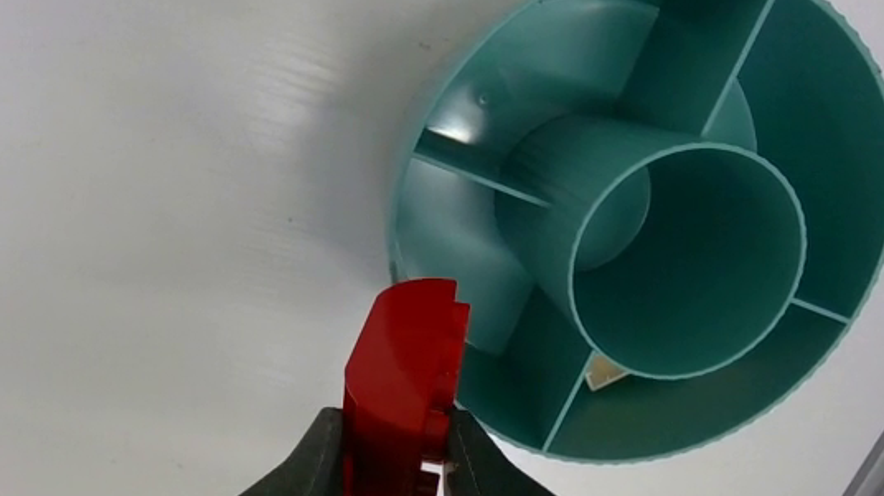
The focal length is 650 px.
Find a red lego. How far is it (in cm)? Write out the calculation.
Location: (399, 356)
Opposite edges: (344, 396), (449, 414)
Apparent span = sqrt((449 - 344)**2 + (414 - 396)**2) = 107 px
Physical span ~ 2.2 cm
Distance = focal length * physical span / apparent span = 650 * 2.2 / 107 = 13.4 cm
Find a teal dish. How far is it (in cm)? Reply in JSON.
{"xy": [858, 137], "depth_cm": 18.7}
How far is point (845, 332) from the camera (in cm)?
20.0
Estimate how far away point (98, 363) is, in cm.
28.7
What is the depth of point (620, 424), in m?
0.23
